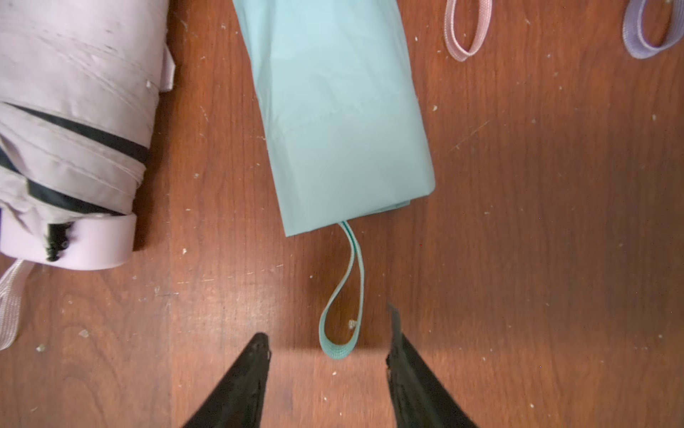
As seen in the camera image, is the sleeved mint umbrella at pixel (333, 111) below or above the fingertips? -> above
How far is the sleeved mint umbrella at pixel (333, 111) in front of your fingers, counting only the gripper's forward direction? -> about 4.5cm
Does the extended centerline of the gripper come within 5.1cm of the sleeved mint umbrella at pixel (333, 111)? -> no
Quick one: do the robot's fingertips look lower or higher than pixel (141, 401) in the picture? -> higher
